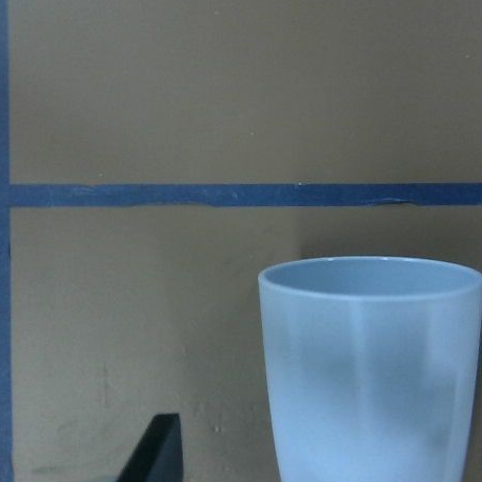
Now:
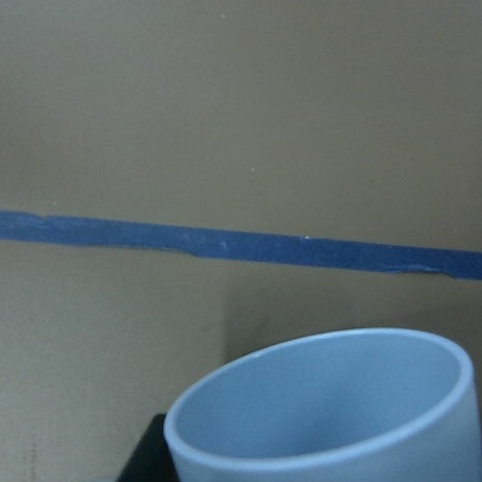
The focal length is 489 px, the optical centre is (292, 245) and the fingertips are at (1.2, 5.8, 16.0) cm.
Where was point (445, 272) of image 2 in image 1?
[411, 201]
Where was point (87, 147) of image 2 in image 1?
[121, 129]
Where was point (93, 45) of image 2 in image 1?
[115, 47]
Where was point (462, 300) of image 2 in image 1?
[426, 222]
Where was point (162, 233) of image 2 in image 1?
[186, 190]
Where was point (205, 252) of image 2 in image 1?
[221, 202]
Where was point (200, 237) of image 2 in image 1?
[216, 191]
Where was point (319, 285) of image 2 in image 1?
[313, 220]
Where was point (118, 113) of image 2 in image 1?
[141, 99]
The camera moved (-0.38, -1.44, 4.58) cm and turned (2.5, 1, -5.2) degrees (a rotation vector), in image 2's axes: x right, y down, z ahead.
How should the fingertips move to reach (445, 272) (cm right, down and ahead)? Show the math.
Match in image 1: (411, 201)
Lens distortion: small
With the camera's turn undone = (411, 201) rotated by (-2.5, -1, 5.2) degrees = (404, 233)
Disparity in x = 404 − 445 = -41 px
Pixels from centre = 404 − 292 = 112 px
Depth = (focal length × move right − pixels from centre × move ahead) ÷ disparity = (489 × (-0.38) − 112 × 4.58) ÷ (-41) = (-185.82 − 512.96) ÷ (-41) = -698.78 ÷ (-41) = 17.0 cm
Right of the camera = (x − centre x) × depth ÷ focal length = (445 − 292) × 17.0 ÷ 489 = 5.3 cm
Down from the camera = (y − centre y) × depth ÷ focal length = (272 − 245) × 17.0 ÷ 489 = 0.9 cm
From the fingertips = (right, down, depth) − fingertips = (5.3, 0.9, 17.0) − (1.2, 5.8, 16.0) = (4.1, -4.9, 1.0) cm
Between the fingers? no
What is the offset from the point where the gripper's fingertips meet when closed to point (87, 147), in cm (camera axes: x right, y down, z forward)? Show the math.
Match in image 1: (121, 129)
Lens distortion: small
With the camera's turn undone = (121, 129) rotated by (-2.5, -1, 5.2) degrees = (123, 135)
Disparity in x = 123 − 87 = 36 px
Pixels from centre = 123 − 292 = -169 px
Depth = (focal length × move right − pixels from centre × move ahead) ÷ disparity = (489 × (-0.38) − (-169) × 4.58) ÷ 36 = (-185.82 − (-774.02)) ÷ 36 = 588.2 ÷ 36 = 16.3 cm
Right of the camera = (x − centre x) × depth ÷ focal length = (87 − 292) × 16.3 ÷ 489 = -6.8 cm
Down from the camera = (y − centre y) × depth ÷ focal length = (147 − 245) × 16.3 ÷ 489 = -3.3 cm
From the fingertips = (right, down, depth) − fingertips = (-6.8, -3.3, 16.3) − (1.2, 5.8, 16.0) = (-8.0, -9.1, 0.3) cm
Between the fingers? no
